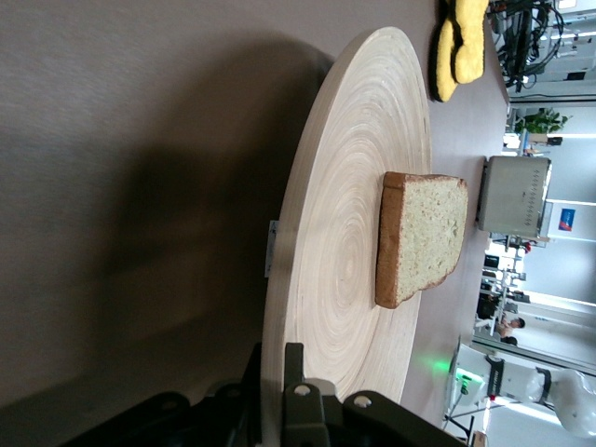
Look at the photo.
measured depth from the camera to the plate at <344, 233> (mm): 240
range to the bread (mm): 317
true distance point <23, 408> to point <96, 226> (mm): 60
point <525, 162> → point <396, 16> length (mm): 933
